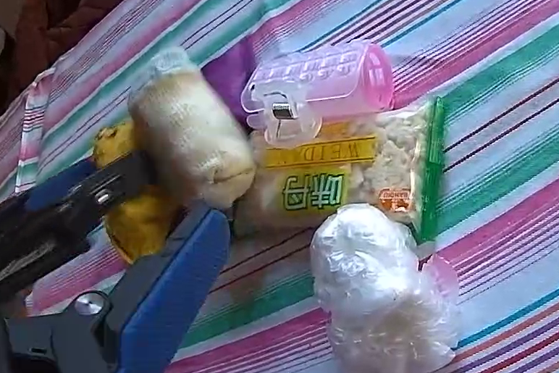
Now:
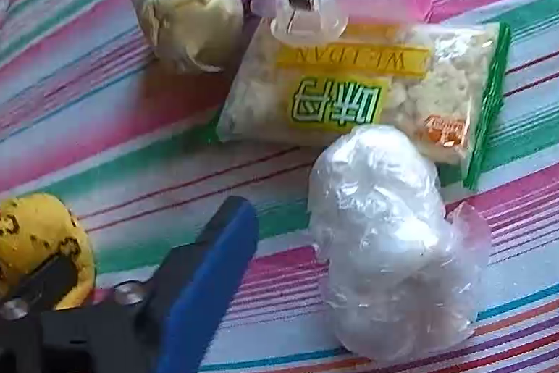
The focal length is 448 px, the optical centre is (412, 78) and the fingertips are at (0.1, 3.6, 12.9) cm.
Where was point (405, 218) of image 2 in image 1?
[379, 273]
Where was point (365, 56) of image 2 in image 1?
[329, 150]
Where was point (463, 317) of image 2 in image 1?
[443, 344]
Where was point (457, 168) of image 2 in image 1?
[413, 227]
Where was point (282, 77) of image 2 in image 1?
[274, 177]
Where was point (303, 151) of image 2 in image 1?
[302, 234]
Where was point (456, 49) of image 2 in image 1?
[396, 131]
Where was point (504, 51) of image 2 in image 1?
[439, 125]
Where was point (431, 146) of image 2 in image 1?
[390, 213]
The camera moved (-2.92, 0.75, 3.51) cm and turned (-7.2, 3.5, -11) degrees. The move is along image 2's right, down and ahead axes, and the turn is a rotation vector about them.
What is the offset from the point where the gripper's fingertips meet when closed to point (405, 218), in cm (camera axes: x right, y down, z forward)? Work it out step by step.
Match in image 1: (379, 273)
Lens distortion: large, but it mostly cancels out here
Corrected for the turn = (379, 273) rotated by (7.2, -3.5, 11) degrees = (323, 199)
Disparity in x = 323 − 405 = -82 px
Pixels from centre = 323 − 412 = -89 px
Depth = (focal length × move right − pixels from centre × move ahead) ÷ disparity = (448 × (-2.92) − (-89) × 3.51) ÷ (-82) = (-1308.16 − (-312.39)) ÷ (-82) = -995.77 ÷ (-82) = 12.1 cm
Right of the camera = (x − centre x) × depth ÷ focal length = (405 − 412) × 12.1 ÷ 448 = -0.2 cm
Down from the camera = (y − centre y) × depth ÷ focal length = (218 − 78) × 12.1 ÷ 448 = 3.8 cm
From the fingertips = (right, down, depth) − fingertips = (-0.2, 3.8, 12.1) − (0.1, 3.6, 12.9) = (-0.3, 0.2, -0.8) cm
Between the fingers? yes
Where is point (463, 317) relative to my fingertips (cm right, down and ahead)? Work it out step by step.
Match in image 1: (443, 344)
Lens distortion: too large to triangulate
Depth ≈ 11.4 cm
Right of the camera ≈ 1.5 cm
Down from the camera ≈ 6.8 cm
From the fingertips = (right, down, depth) − fingertips = (1.5, 6.8, 11.4) − (0.1, 3.6, 12.9) = (1.4, 3.2, -1.5) cm
Between the fingers? no
